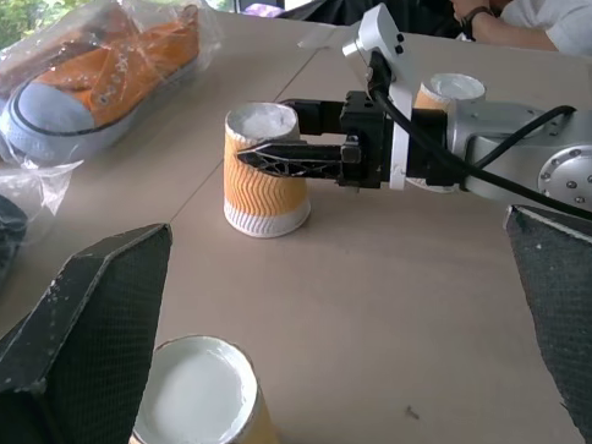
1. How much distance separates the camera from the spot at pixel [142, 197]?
16.1 in.
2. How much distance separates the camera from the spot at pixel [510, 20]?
39.5 in.
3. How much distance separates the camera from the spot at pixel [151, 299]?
3.5 in.
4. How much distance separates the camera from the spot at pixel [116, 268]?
2.9 in.
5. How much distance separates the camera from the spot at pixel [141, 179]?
16.8 in.
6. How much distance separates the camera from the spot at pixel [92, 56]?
18.6 in.
